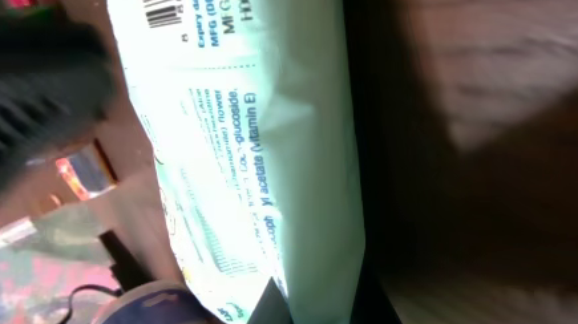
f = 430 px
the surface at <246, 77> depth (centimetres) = 6.7
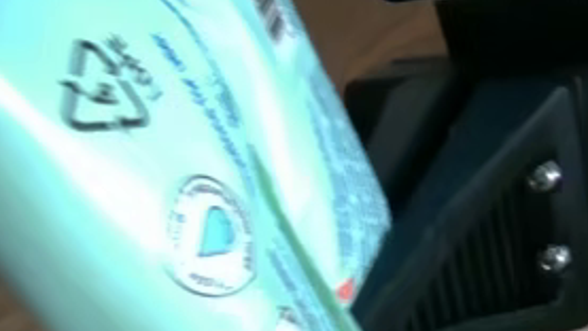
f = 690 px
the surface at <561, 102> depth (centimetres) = 14.8
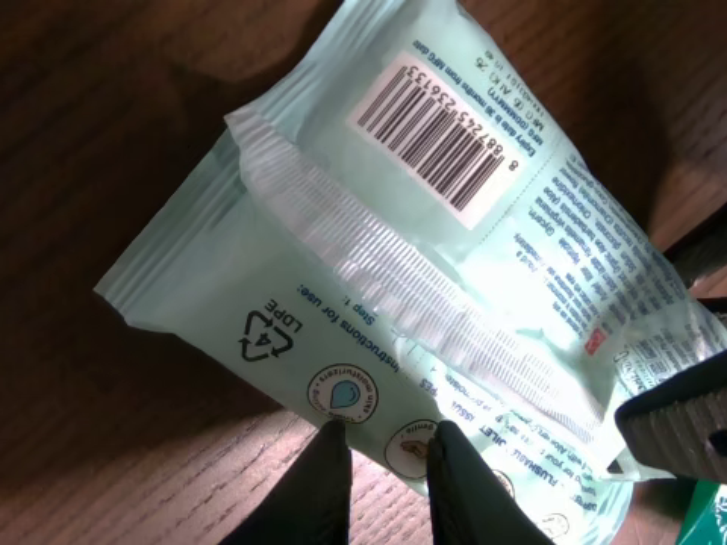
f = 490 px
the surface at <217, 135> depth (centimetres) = 9.3
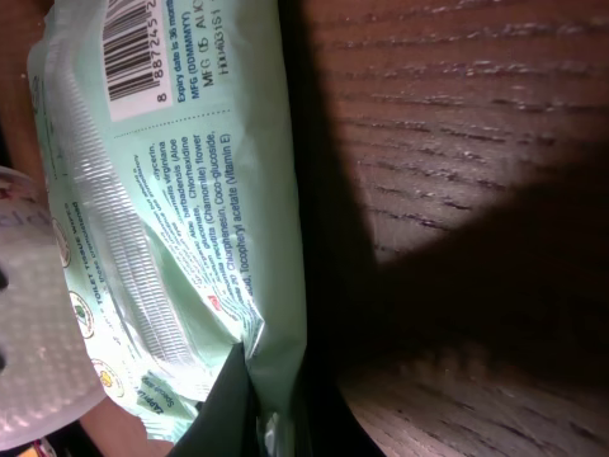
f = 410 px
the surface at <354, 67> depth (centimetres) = 6.6
